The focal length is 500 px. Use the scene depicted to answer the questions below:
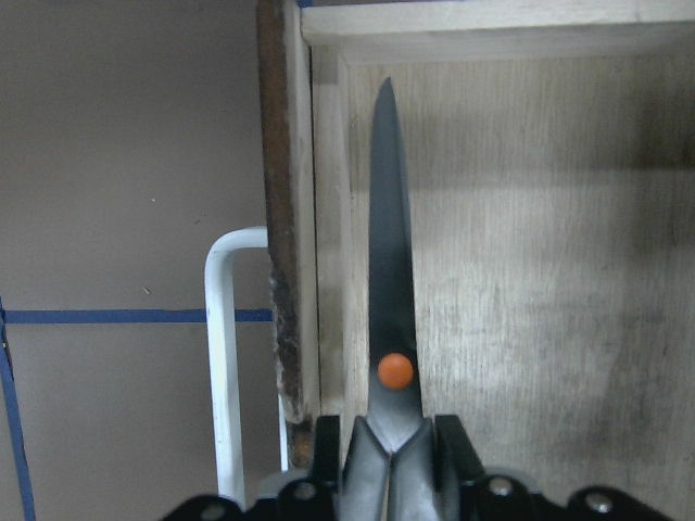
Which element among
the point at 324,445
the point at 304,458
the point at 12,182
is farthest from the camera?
the point at 12,182

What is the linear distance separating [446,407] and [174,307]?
21.8 cm

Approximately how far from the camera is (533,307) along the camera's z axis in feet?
0.739

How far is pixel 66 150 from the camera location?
34.9 cm

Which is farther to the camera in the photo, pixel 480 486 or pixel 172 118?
pixel 172 118

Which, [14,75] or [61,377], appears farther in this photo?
[61,377]

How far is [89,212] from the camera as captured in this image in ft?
1.169

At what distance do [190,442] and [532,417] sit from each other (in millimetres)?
262

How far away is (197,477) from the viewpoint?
38.8 cm

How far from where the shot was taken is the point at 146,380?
376 mm

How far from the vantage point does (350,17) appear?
16.6cm

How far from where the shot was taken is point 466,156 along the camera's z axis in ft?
0.712

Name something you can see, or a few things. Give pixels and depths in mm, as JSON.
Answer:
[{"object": "drawer floor", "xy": [520, 271], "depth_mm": 223}, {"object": "blade", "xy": [389, 271], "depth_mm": 148}]

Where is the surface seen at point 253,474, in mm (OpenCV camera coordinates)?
(-73, 162, 385)

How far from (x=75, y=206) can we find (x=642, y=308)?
354mm

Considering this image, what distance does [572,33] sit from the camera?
0.167 meters

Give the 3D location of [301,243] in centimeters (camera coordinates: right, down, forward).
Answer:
(-1.6, -0.6, 17.1)

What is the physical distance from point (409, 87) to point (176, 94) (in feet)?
0.636
